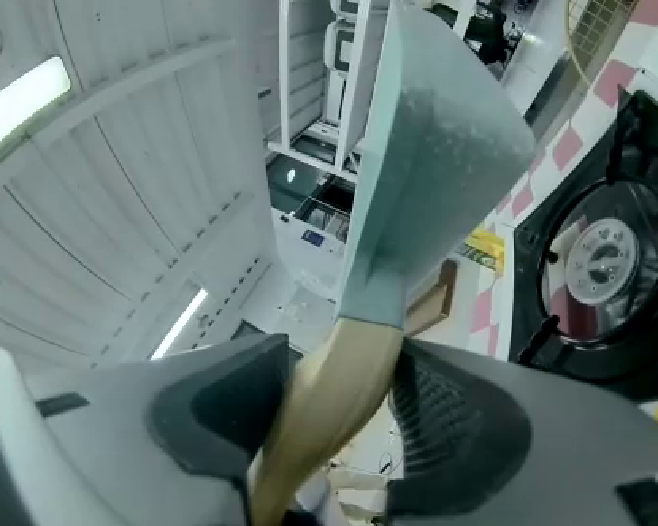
**Question:** How far does the camera sit from the point at (153,110)?
**Answer:** 1.44 metres

**Question:** How far away does the point at (273,271) sit from the point where this was shot?
**Answer:** 4.96 metres

**Question:** the camera and the point at (381,442) less than 4 metres apart?
**Answer:** yes

**Question:** Estimate how far from the lens the point at (156,268) is.
**Answer:** 2.37 metres

**Question:** At what distance from the camera does the point at (360,75) appear?
**Answer:** 1.04 metres

**Question:** Could you estimate how far the point at (416,301) is from the camera?
**Answer:** 3.04 metres

**Question:** If I'm looking through this camera, how far away is the point at (148,350)?
**Answer:** 2.77 metres

